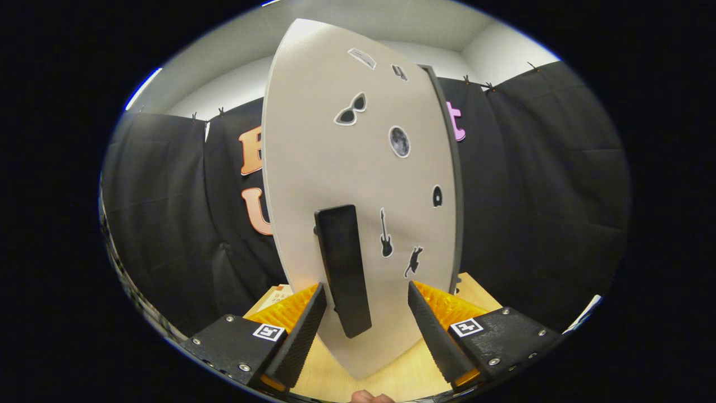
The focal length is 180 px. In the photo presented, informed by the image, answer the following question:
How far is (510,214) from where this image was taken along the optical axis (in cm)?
76.9

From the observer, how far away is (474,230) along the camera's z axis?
0.81 metres

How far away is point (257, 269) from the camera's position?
914 mm

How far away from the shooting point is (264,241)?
88.0 cm

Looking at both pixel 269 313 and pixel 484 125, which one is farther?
pixel 484 125

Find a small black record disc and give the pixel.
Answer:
[437, 196]

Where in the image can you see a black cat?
(414, 261)

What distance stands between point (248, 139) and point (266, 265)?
0.82 m

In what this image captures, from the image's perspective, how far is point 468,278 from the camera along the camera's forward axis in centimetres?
69.5

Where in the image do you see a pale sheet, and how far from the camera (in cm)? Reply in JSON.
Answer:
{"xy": [278, 293], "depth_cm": 64.0}

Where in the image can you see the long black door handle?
[343, 263]

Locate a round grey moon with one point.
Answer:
[399, 140]

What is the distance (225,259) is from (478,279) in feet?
4.98

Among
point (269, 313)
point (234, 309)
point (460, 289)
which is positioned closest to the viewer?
point (269, 313)

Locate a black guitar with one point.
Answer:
[387, 249]

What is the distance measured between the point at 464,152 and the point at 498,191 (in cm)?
31.0

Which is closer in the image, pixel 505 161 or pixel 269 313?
pixel 269 313

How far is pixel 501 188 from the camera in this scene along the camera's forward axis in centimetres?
77.0

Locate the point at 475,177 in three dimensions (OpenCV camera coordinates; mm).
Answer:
(591, -144, 790)

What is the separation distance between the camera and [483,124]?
0.75 metres

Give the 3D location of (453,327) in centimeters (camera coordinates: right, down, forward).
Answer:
(4.8, 7.2, 6.1)

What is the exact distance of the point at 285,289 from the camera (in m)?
0.67

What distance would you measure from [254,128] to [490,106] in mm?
1368
